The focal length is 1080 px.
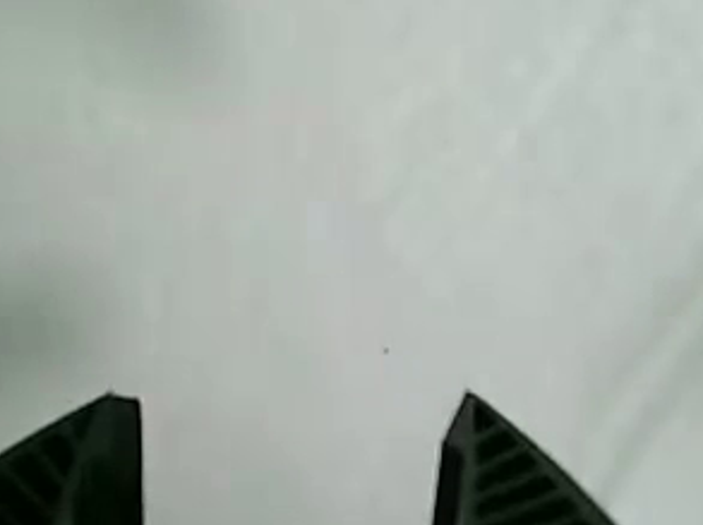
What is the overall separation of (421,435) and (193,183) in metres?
0.058

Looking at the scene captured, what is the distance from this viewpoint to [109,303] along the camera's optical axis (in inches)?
6.75

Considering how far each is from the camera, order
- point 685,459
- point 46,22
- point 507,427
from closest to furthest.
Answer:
point 507,427 < point 46,22 < point 685,459

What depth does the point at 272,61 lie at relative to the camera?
0.161m

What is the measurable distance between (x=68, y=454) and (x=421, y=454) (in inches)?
3.27

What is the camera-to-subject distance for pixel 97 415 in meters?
0.125

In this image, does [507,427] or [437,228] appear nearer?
[507,427]

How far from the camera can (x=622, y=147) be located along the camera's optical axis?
17.3 cm

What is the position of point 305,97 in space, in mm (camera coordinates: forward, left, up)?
(164, 7, 25)

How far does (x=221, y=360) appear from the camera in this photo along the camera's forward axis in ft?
0.582

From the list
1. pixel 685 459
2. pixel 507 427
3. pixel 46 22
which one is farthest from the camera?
pixel 685 459

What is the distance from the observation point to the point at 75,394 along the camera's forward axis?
17.6 cm

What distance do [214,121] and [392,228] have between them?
3.3cm

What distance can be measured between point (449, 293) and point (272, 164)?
1.42 inches

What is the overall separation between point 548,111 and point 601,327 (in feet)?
0.123

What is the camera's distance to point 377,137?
16.7 cm

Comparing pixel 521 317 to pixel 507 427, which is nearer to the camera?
pixel 507 427

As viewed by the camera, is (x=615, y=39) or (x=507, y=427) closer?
(x=507, y=427)

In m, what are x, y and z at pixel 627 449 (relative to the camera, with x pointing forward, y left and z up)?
(0.192, -0.046, -0.032)

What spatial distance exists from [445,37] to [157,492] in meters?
0.089

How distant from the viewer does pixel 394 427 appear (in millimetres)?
185

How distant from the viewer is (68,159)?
0.162 metres

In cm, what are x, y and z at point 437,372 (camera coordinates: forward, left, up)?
(18.3, -1.4, -1.8)
